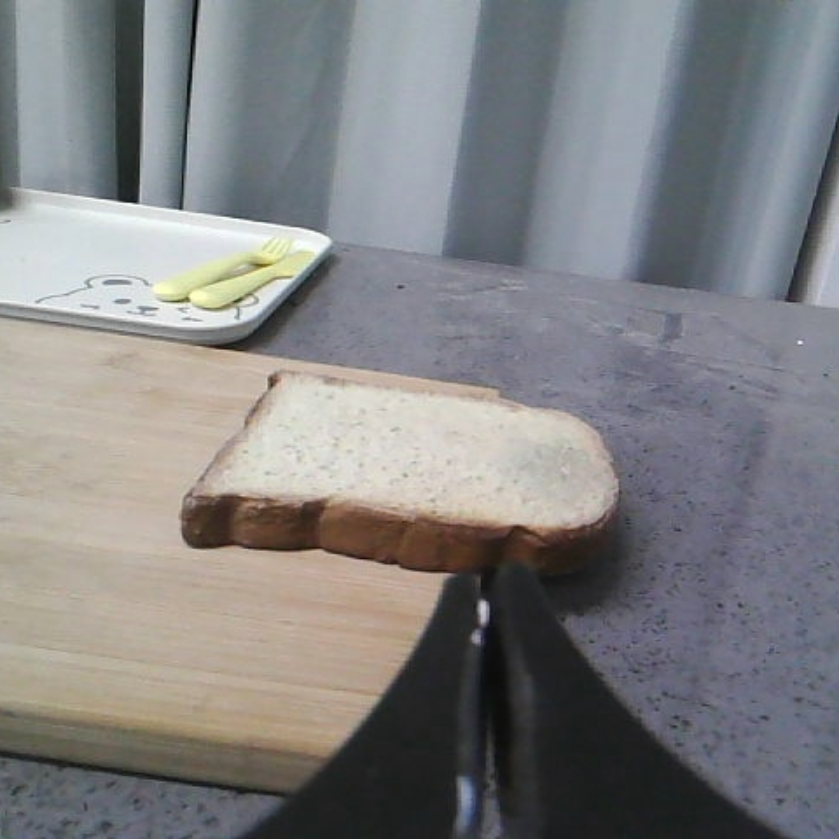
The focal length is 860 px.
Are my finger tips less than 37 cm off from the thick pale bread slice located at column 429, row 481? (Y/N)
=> Y
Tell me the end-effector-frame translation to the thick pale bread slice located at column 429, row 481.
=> left 2.2 cm; down 5.7 cm; forward 16.3 cm
